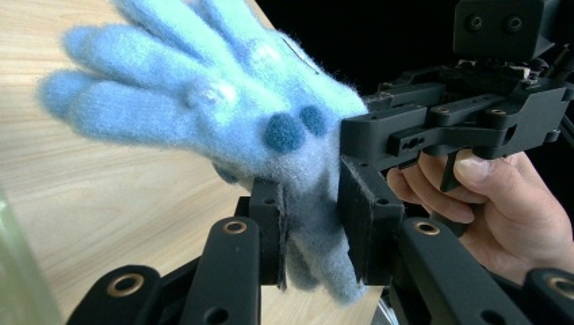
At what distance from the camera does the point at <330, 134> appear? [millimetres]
about 98 mm
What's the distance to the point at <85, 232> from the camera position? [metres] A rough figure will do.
about 0.19 m
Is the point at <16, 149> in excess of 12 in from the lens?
no
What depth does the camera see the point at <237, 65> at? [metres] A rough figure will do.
about 0.09 m
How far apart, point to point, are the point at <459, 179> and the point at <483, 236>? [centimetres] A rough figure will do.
about 7 cm
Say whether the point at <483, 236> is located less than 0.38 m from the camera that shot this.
yes
